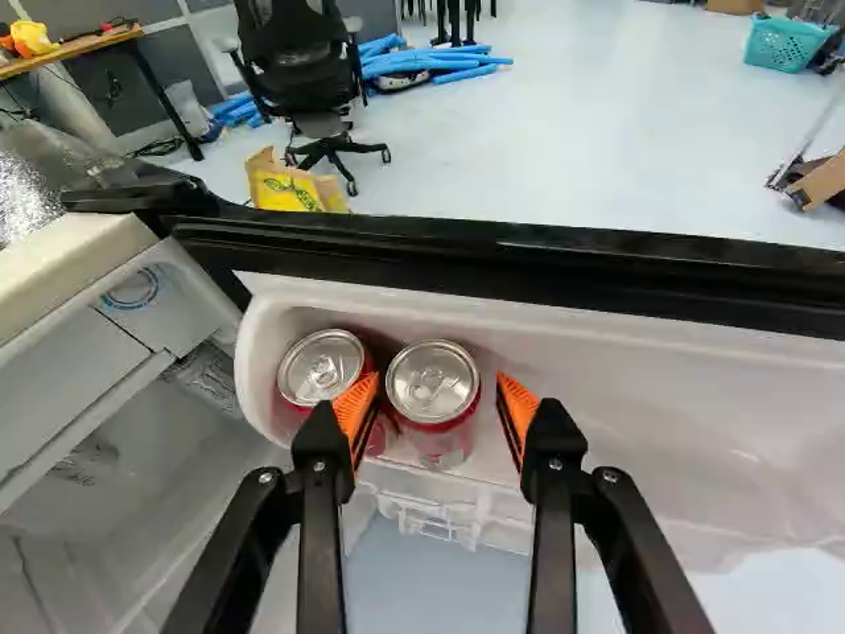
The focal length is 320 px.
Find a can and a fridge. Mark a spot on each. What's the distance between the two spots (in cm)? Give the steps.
Can: pixel (432, 379), depth ≈ 18.0 cm
Fridge: pixel (691, 350), depth ≈ 15.3 cm
Difference in the image plane ≈ 12.8 cm
Depth difference = 18.0 - 15.3 = 2.7 cm
Distance = sqrt(difference in the image plane^2 + depth difference^2) = sqrt(12.8^2 + 2.7^2) = 13.1 cm
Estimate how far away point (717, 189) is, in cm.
154.9
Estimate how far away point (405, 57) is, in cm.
259.4
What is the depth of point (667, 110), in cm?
212.7
